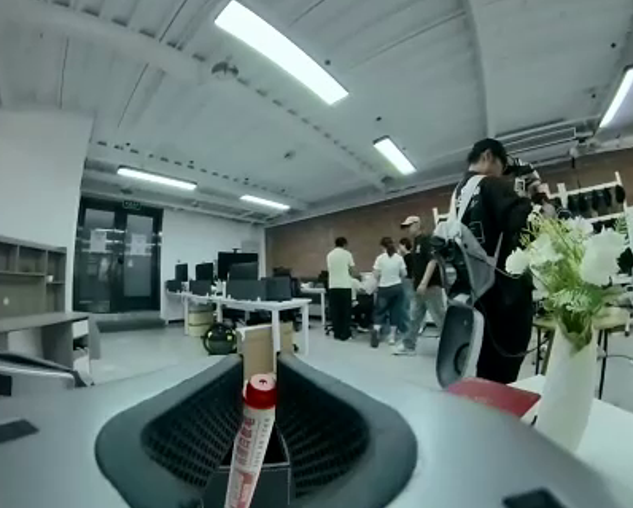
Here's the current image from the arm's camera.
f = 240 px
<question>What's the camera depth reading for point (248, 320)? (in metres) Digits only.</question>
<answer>3.33</answer>
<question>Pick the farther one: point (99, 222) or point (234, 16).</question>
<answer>point (99, 222)</answer>
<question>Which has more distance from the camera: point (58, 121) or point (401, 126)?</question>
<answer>point (401, 126)</answer>
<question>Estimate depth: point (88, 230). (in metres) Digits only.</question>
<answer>3.25</answer>
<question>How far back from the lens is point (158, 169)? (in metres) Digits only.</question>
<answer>3.00</answer>
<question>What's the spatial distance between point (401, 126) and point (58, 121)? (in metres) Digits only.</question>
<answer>4.17</answer>
